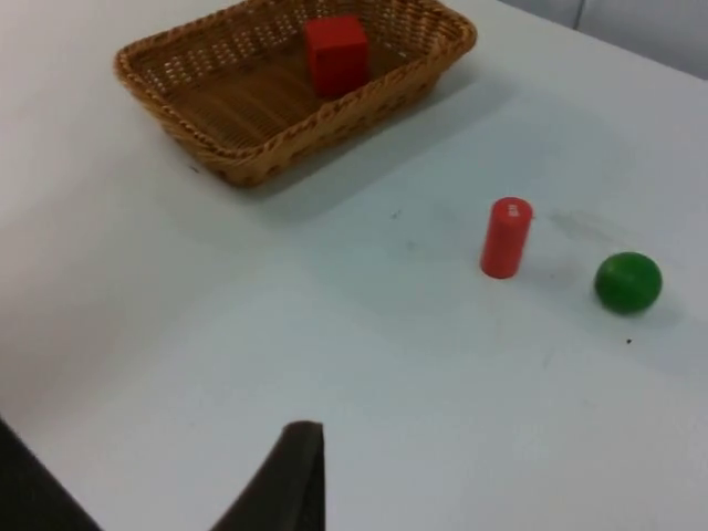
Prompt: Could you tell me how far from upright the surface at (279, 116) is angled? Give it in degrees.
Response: 90

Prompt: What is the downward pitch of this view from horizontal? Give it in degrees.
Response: 48

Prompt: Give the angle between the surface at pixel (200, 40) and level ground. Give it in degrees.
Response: 75

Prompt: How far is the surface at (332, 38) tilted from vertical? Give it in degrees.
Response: 87

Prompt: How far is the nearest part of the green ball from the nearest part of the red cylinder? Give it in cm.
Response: 5.1

